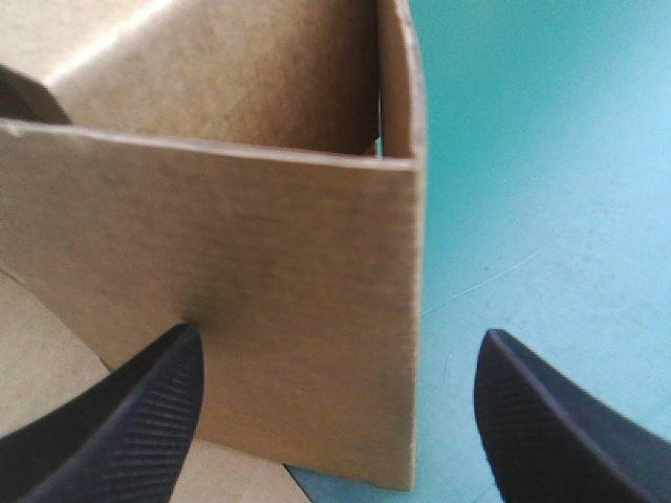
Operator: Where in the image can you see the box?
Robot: (262, 262)
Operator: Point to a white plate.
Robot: can't see any white plate
